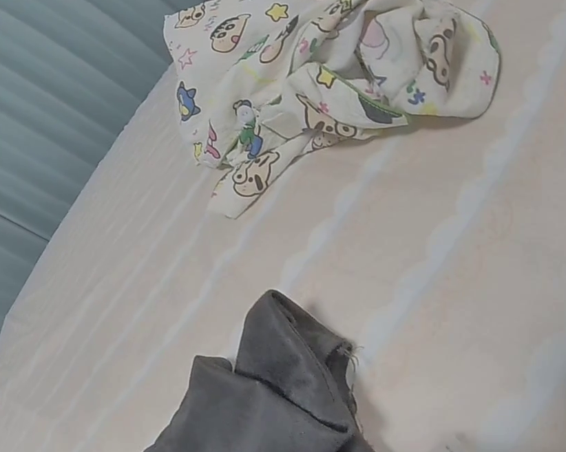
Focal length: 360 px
Q1. How far apart, point to point, are the spot at (445, 154) and the spot at (157, 325) in cm? Just the number.
A1. 27.2

Q2. What's the camera depth reading for the spot at (445, 154) in cm? Just the number.
A2. 21.4

Q3. What is the true 3D distance from the spot at (208, 155) to the spot at (270, 7) in cm? Just the number.
A3. 17.0

